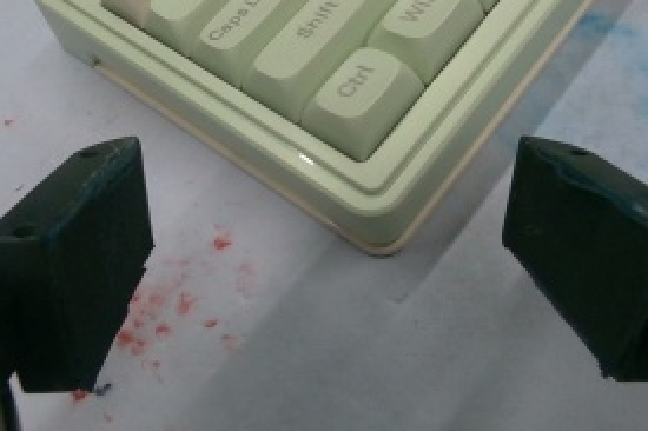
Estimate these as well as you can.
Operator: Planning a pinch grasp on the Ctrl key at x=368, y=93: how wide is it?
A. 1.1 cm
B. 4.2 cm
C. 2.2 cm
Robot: C
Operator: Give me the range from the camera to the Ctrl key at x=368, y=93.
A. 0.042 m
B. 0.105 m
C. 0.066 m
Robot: B
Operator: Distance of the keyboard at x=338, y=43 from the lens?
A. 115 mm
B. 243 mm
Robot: A
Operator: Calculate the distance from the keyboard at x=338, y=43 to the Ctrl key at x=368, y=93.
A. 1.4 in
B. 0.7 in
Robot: B
